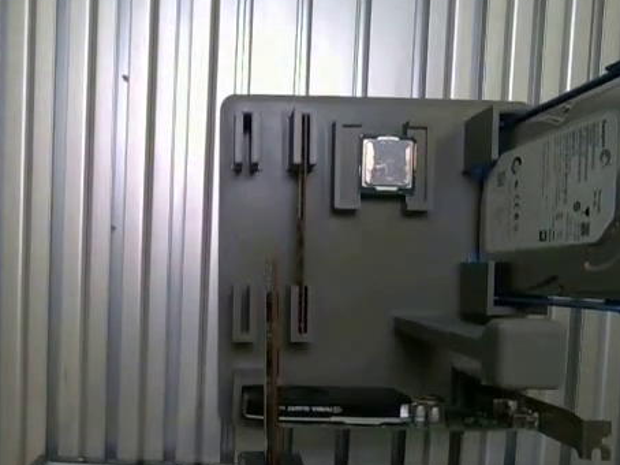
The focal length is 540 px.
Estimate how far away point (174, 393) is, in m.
0.362
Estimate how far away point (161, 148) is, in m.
0.354
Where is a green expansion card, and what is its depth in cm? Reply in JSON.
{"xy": [340, 406], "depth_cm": 28.8}
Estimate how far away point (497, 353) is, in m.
0.226
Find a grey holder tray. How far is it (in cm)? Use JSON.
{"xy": [340, 312], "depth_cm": 35.6}
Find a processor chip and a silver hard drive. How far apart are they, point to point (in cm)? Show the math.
Processor chip: pixel (391, 160), depth ≈ 34.0 cm
Silver hard drive: pixel (572, 189), depth ≈ 26.5 cm
Difference in the image plane ≈ 7.6 cm
Depth difference = 34.0 − 26.5 = 7.5 cm
Straight-line distance = √(difference in the image plane² + depth difference²) = √(7.6² + 7.5²) = 10.7 cm
